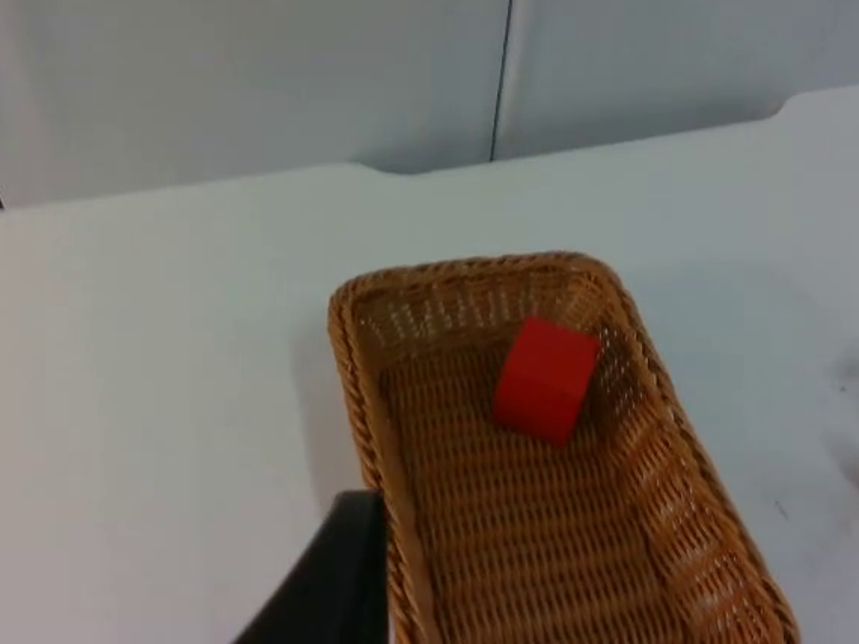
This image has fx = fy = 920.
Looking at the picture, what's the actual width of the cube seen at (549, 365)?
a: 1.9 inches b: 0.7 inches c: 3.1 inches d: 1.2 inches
a
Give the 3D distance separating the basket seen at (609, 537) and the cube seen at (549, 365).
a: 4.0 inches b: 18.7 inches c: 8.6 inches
a
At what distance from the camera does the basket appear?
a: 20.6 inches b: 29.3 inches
a
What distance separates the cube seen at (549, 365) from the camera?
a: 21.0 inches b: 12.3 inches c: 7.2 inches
a
